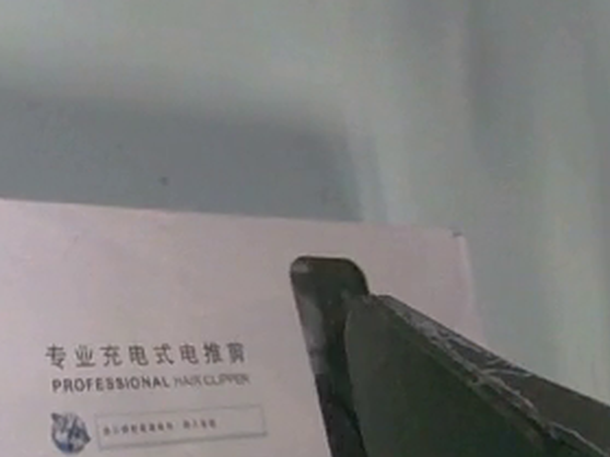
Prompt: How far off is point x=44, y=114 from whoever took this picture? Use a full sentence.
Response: The distance from the camera to point x=44, y=114 is 401 millimeters.

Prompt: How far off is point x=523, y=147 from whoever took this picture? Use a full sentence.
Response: The distance from the camera to point x=523, y=147 is 650 millimeters.

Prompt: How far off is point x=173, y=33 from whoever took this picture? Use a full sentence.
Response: The distance from the camera to point x=173, y=33 is 463 millimeters.

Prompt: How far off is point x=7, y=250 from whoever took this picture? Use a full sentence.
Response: The distance from the camera to point x=7, y=250 is 305 millimeters.

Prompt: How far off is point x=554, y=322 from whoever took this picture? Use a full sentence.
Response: The distance from the camera to point x=554, y=322 is 632 millimeters.

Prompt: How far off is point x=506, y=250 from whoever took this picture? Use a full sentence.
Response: The distance from the camera to point x=506, y=250 is 613 millimeters.

